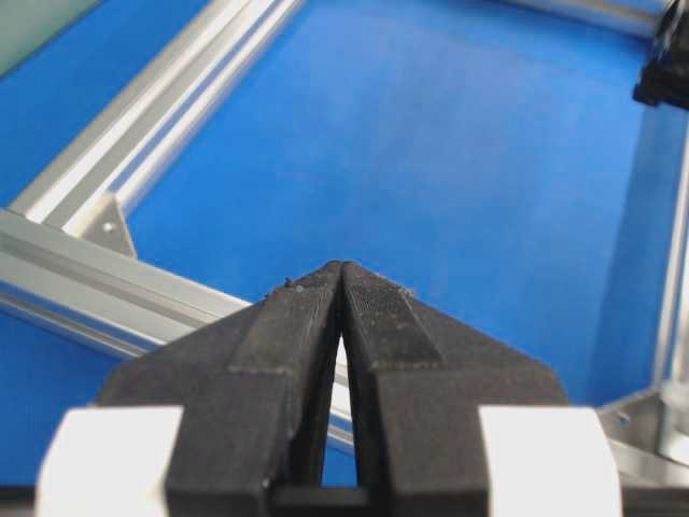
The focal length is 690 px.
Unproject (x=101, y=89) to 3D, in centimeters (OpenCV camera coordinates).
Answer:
(-12.4, -8.8, 36.8)

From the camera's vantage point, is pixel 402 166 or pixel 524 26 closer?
pixel 402 166

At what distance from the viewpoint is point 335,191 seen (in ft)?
1.09

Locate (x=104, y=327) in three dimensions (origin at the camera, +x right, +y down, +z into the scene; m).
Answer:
(-0.083, 0.027, 0.249)

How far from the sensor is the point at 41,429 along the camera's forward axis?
24.8cm

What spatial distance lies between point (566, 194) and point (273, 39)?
191 mm

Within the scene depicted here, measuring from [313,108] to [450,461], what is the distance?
1.058ft

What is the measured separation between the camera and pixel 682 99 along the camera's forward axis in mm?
234

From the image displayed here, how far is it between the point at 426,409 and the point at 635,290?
267 millimetres

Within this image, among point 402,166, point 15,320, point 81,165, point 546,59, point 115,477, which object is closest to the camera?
point 115,477

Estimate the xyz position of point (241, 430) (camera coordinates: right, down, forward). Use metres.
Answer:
(-0.009, 0.017, 0.066)

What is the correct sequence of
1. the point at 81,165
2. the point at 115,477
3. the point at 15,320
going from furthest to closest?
the point at 81,165 > the point at 15,320 > the point at 115,477

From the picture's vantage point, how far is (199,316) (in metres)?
0.25

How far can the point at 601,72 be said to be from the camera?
15.88 inches

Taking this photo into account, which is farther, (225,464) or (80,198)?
(80,198)

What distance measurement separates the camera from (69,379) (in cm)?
26.1

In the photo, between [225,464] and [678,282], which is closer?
[225,464]

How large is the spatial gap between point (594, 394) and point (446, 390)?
0.22 metres

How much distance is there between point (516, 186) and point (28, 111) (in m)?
0.25

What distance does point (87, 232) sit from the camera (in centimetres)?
29.7

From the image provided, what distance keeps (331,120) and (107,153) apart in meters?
0.12

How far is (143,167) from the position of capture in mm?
324

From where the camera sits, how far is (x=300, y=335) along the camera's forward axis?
0.305 feet
